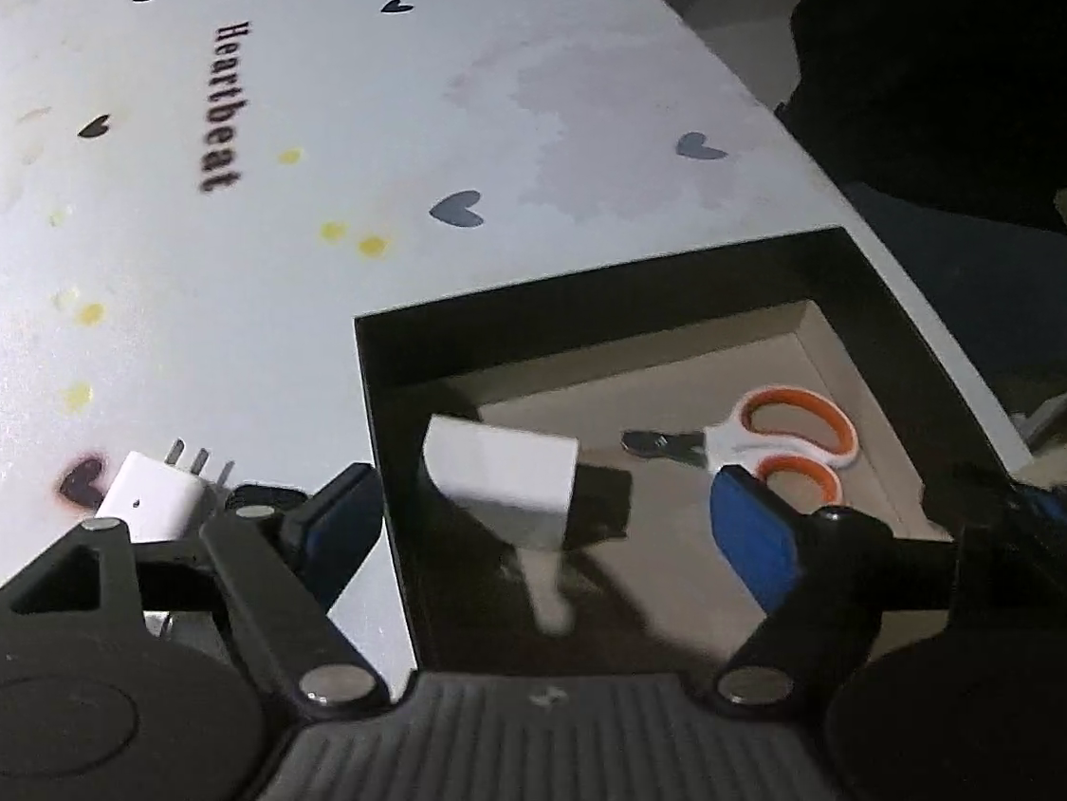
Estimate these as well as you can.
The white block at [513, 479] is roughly 4.7 centimetres across.
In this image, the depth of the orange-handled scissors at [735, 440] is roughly 27.2 centimetres.
